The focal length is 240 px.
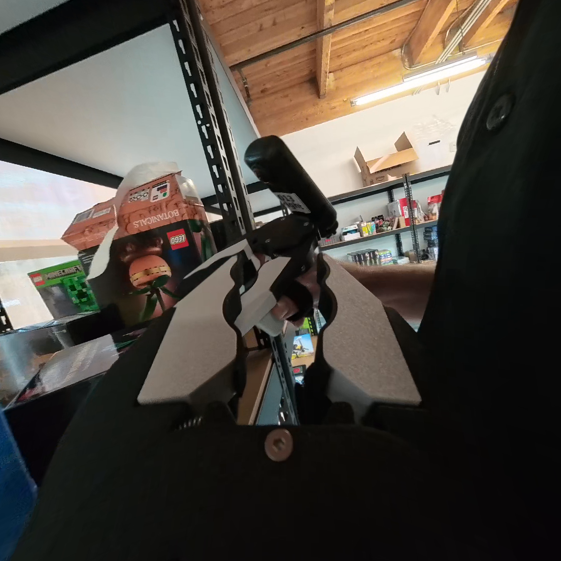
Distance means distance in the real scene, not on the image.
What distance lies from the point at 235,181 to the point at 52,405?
0.349 m

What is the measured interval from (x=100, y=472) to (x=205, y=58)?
512 mm

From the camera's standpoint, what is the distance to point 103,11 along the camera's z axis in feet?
1.143

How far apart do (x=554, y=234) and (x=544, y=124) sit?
0.049 meters

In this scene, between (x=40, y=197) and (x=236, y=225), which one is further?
(x=40, y=197)

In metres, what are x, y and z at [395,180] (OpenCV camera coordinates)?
(1.423, -1.240, 2.926)

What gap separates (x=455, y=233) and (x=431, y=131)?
368.2cm

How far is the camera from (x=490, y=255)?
0.132 m

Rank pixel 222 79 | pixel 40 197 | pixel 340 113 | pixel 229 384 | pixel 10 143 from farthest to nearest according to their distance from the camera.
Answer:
pixel 340 113 > pixel 40 197 > pixel 10 143 > pixel 222 79 > pixel 229 384

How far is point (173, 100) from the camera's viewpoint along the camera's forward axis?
565mm

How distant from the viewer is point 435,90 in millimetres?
3198

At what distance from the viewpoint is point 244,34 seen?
2391 mm

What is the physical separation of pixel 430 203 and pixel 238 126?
3268mm

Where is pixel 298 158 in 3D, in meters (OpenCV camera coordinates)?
(0.267, -1.865, 3.608)

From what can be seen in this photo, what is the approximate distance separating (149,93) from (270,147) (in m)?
0.534

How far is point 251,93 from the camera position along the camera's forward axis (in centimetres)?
326.6

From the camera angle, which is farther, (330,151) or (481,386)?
(330,151)

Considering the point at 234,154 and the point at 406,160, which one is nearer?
the point at 234,154

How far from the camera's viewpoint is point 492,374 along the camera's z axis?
128mm

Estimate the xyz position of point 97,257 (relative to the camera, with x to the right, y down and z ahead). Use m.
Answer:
(-0.209, -0.026, 0.271)

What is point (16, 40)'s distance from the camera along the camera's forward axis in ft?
1.217

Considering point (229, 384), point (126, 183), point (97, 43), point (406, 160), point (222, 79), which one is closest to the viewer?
point (229, 384)

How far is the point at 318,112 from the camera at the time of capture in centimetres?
338.8
